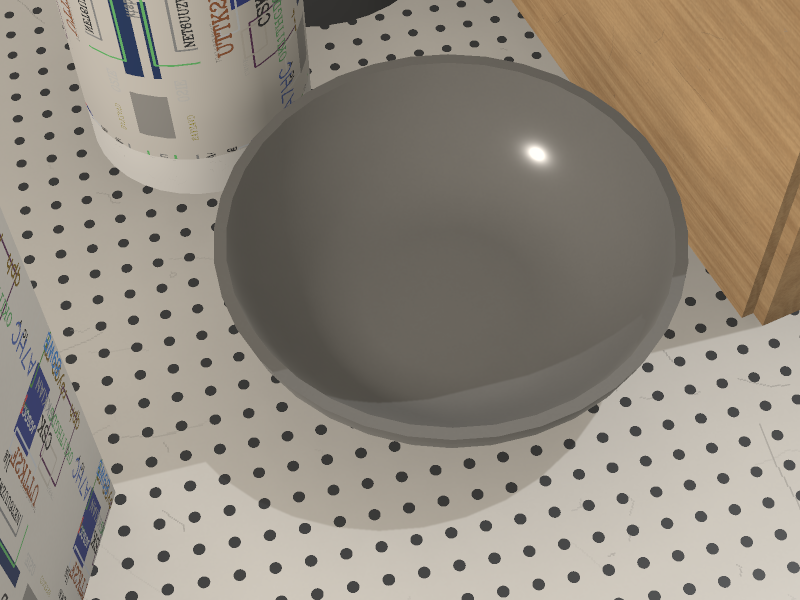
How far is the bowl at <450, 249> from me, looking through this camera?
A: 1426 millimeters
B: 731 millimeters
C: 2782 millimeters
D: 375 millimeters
D: 375 millimeters
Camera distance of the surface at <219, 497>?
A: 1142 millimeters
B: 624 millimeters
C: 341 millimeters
C: 341 millimeters
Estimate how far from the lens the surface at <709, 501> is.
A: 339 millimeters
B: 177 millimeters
A: 339 millimeters
